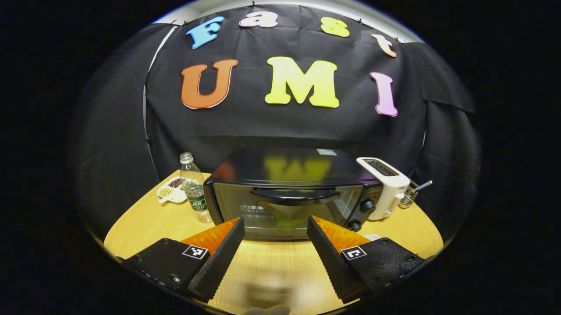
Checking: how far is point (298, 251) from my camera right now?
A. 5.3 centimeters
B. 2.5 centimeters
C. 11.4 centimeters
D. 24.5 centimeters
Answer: D.
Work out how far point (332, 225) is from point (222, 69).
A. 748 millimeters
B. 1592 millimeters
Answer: A.
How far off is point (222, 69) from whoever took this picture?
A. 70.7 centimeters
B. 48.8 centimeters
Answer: B.
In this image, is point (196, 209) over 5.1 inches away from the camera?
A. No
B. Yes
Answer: B.
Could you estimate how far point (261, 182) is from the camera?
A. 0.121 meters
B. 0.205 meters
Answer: B.
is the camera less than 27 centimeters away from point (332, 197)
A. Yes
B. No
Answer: A.
